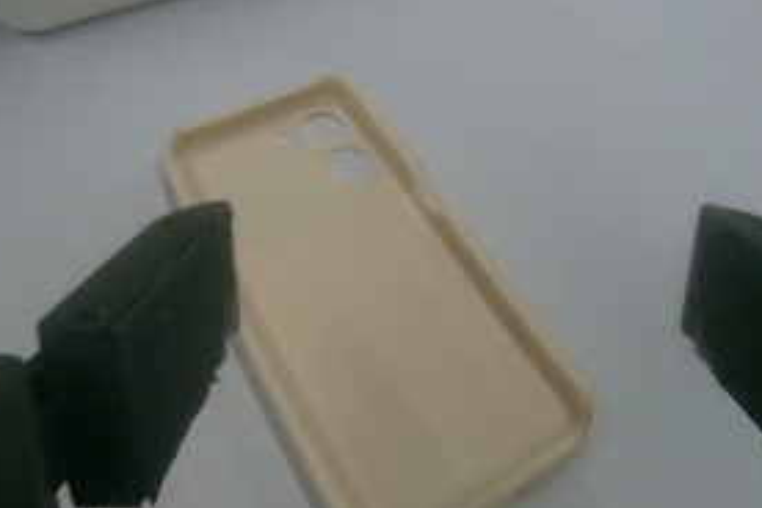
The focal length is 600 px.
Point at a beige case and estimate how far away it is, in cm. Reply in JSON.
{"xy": [426, 398], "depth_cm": 18.3}
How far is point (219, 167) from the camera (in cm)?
23.0
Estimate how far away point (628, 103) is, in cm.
26.5
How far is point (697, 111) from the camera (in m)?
0.264
